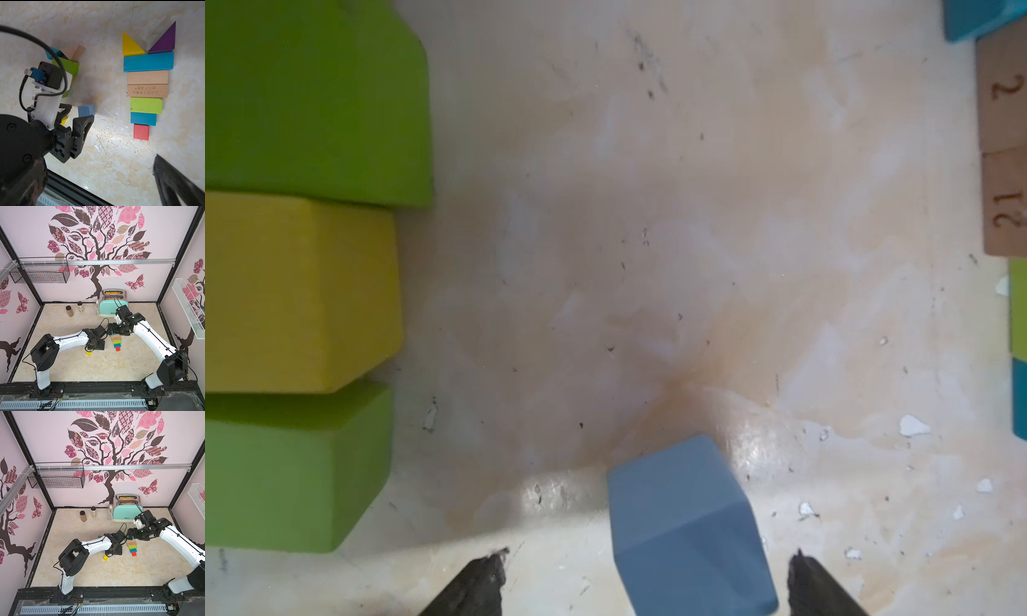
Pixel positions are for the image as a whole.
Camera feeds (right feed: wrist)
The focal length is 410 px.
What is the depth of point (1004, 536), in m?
0.136
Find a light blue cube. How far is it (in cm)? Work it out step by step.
Pixel: (688, 545)
Edges: (618, 573), (755, 520)
Size in the image = sqrt((755 - 618)^2 + (573 - 520)^2) = 147 px
Actual size: about 3.0 cm
Depth = focal length * actual size / size in the image = 410 * 3.0 / 147 = 8.4 cm
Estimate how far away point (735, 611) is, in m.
0.089
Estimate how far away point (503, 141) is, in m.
0.088
